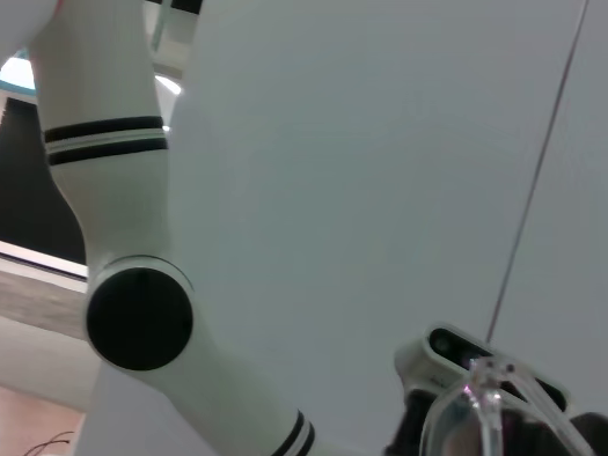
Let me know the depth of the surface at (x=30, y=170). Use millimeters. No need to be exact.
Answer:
4039 millimetres
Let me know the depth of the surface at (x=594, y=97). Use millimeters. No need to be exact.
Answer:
705 millimetres
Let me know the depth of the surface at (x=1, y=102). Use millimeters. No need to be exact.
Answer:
4297 millimetres
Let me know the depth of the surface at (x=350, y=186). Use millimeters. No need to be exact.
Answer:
721 millimetres
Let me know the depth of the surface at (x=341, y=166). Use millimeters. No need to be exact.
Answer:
723 millimetres
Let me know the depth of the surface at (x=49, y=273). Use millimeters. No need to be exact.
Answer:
4021 millimetres
